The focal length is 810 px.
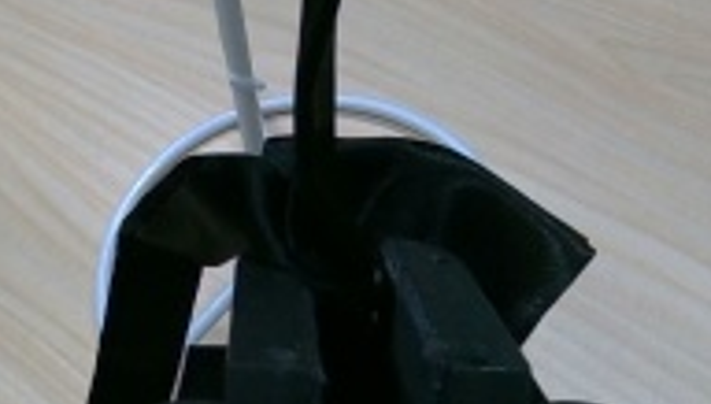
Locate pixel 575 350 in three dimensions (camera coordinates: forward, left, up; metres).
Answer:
(0.242, -0.064, -0.044)

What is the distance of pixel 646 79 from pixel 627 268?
0.076 metres

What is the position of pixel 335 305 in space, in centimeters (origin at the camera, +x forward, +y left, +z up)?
(9.9, 0.3, -1.3)

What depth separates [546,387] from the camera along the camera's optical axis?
0.235 meters

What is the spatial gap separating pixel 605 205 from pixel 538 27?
0.078 metres

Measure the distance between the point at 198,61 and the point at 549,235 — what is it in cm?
21.6

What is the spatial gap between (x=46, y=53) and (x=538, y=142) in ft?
0.618

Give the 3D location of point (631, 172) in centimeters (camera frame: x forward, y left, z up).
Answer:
(27.5, -8.9, 0.9)

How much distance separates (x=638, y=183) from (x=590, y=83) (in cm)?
4.3

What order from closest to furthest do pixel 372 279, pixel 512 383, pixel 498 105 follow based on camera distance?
pixel 512 383 < pixel 372 279 < pixel 498 105

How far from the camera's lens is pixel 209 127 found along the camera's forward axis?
0.284m

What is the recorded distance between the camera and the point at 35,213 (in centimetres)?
26.9

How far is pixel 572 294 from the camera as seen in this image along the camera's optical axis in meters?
0.252

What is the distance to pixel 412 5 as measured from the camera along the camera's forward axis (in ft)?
1.041

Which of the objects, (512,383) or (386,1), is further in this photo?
(386,1)

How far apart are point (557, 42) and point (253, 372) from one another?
0.256 metres

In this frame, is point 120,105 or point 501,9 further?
point 501,9

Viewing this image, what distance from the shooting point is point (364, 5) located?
318 mm

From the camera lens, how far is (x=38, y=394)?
234 mm

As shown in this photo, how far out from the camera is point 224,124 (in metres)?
0.286

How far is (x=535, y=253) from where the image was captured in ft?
0.381

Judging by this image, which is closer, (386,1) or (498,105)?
(498,105)

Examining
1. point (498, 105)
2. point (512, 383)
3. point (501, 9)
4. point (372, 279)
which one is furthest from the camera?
point (501, 9)
